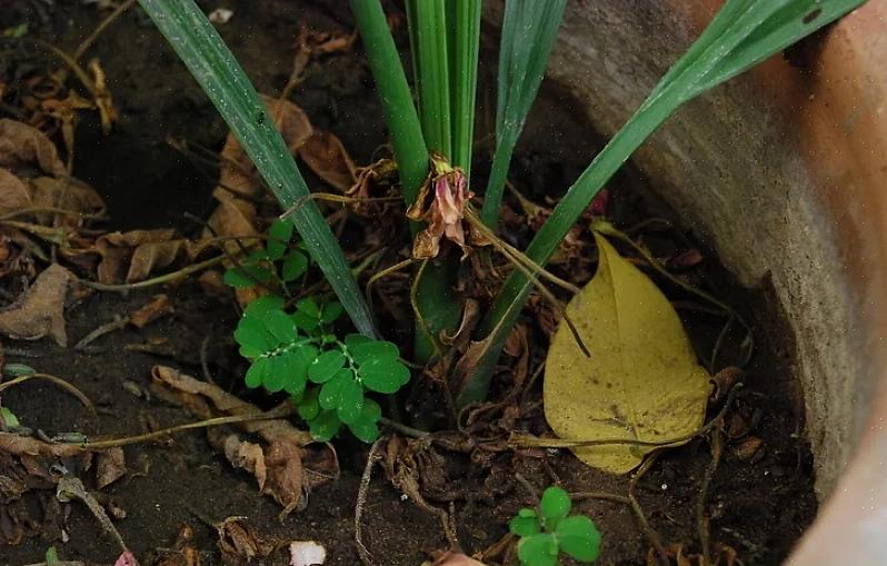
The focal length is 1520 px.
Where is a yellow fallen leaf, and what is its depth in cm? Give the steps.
Pixel: (621, 369)
Edge pixels: (606, 240), (626, 472)
Size in pixels = √((626 − 606)² + (472 − 240)²) = 233 px
Real size ≈ 7.5 cm
Depth = focal length × real size / size in pixels = 1520 × 7.5 / 233 = 48.9 cm
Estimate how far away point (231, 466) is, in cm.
48.4
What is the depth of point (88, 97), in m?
0.581
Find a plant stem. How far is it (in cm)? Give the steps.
Pixel: (556, 234)
Edge pixels: (458, 403), (667, 91)
Size in pixels = √((667 − 458)² + (403 − 91)²) = 376 px
Real size ≈ 10.5 cm
Depth = focal length × real size / size in pixels = 1520 × 10.5 / 376 = 42.4 cm
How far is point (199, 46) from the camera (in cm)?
41.0
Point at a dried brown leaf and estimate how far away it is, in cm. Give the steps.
Pixel: (138, 254)
Edge pixels: (99, 264), (191, 244)
Size in pixels = √((191 − 99)² + (264 − 244)²) = 94 px
Real size ≈ 3.3 cm
Depth = focal length × real size / size in pixels = 1520 × 3.3 / 94 = 53.4 cm
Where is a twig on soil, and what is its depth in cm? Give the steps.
Pixel: (191, 426)
Edge pixels: (80, 446), (291, 408)
Size in pixels = √((291 − 80)² + (446 − 408)²) = 214 px
Real size ≈ 6.9 cm
Depth = focal length × real size / size in pixels = 1520 × 6.9 / 214 = 49.0 cm
